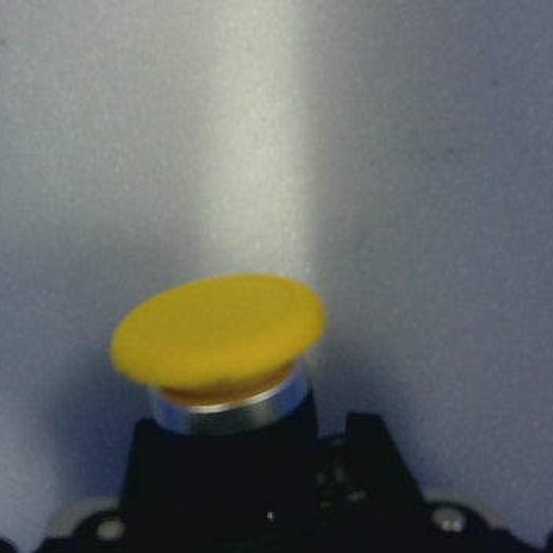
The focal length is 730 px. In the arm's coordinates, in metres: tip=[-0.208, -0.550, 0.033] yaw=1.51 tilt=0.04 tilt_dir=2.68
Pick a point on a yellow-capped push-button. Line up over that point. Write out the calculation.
Yellow-capped push-button: at (217, 339)
Spot straight below the gripper: (256, 454)
Error right in the picture ~ -0.009 m
Error up in the picture ~ 0.034 m
Picture right, in the arm's axes = (cos(yaw), sin(yaw)) = (cos(1.51), sin(1.51)) = (0.061, 0.998)
Picture up, in the arm's axes = (-sin(yaw), cos(yaw)) = (-0.998, 0.061)
Move = error right * picture right + error up * picture up = -0.009 * (0.061, 0.998) + 0.034 * (-0.998, 0.061) = (-0.034, -0.007) m
Target = tip + move = (-0.208, -0.550) + (-0.034, -0.007) = (-0.242, -0.557) m
Length of the move = sqrt((-0.034)**2 + (-0.007)**2) = 0.035 m
Already lined up (within 0.02 m)? 0.035 >= 0.02, so no
